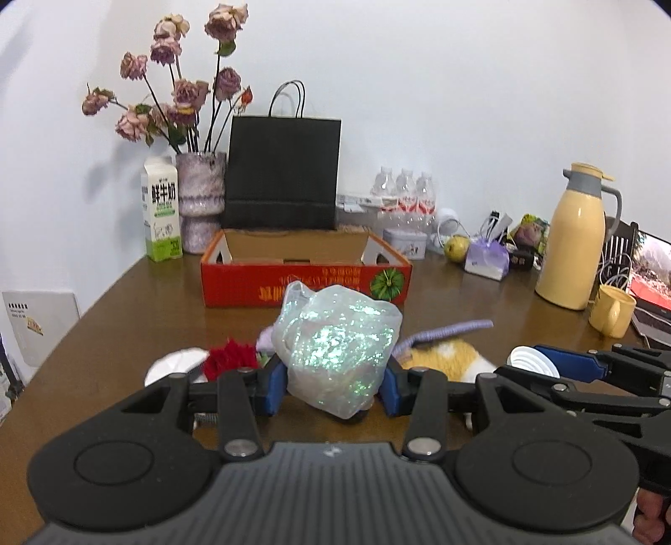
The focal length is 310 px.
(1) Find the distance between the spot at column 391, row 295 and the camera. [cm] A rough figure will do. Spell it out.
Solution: fifty-one centimetres
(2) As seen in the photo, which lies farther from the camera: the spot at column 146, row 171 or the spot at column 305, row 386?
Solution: the spot at column 146, row 171
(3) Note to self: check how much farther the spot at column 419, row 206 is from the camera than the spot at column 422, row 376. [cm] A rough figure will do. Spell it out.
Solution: seventy-three centimetres
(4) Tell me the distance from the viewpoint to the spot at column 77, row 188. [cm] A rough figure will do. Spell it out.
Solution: sixty-six centimetres
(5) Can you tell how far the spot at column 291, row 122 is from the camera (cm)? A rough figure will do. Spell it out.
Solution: sixty-four centimetres
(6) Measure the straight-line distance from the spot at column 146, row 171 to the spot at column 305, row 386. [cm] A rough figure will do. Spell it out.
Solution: sixty-five centimetres
